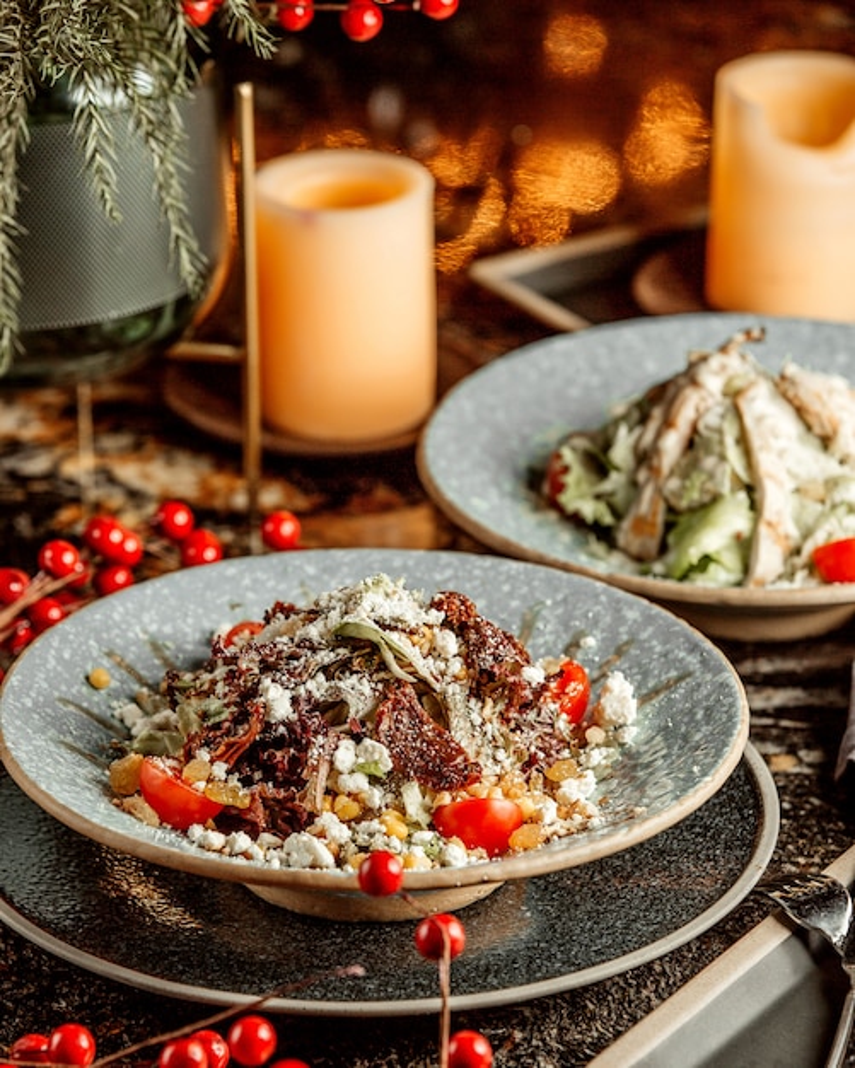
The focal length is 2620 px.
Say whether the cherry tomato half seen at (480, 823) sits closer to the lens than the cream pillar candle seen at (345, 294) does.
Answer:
yes
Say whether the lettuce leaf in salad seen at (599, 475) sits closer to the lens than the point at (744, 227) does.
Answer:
yes
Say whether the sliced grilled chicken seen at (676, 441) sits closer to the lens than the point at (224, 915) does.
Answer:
no
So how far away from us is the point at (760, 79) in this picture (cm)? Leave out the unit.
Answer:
112.9
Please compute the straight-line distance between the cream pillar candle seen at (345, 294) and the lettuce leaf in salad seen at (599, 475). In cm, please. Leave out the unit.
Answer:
14.0
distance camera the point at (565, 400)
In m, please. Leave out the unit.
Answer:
1.040
